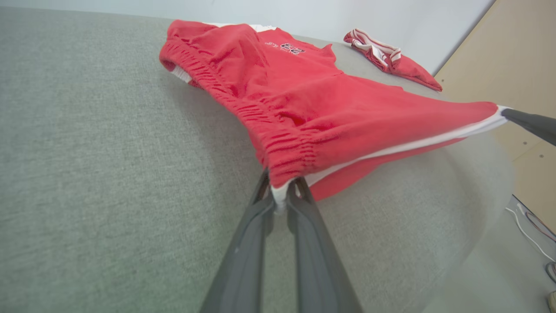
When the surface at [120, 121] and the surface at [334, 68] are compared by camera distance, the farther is the surface at [334, 68].
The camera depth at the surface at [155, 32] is 9.9 inches.
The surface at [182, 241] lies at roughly 4.9 inches from the camera.
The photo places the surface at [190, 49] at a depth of 6.9 inches.
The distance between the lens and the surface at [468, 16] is 36.7 inches.
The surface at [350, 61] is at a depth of 16.4 inches.
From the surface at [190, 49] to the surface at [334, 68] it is 8.9 inches.
